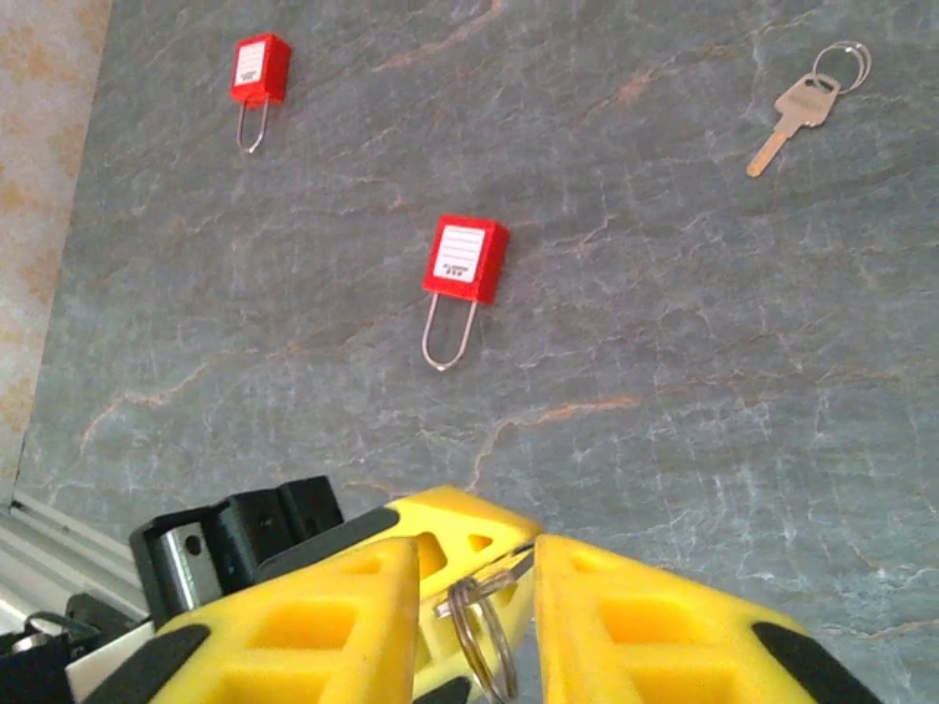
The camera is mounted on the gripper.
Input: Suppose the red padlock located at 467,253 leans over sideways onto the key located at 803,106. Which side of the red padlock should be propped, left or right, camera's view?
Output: Right.
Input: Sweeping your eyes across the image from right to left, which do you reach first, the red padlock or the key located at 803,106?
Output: The key.
